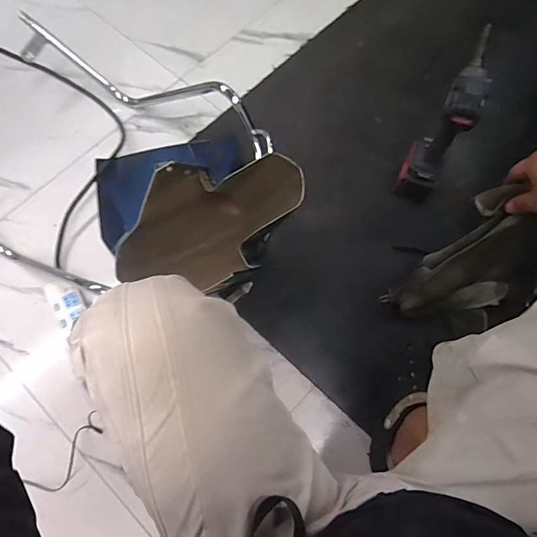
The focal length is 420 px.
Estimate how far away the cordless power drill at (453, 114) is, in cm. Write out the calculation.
Endpoints: (489, 34), (395, 190)
True size ~ 39.3 cm
Apparent size = sqrt((489 - 395)**2 + (190 - 34)**2) = 182 px
Depth = focal length * true size / apparent size = 420 * 39.3 / 182 = 90.7 cm
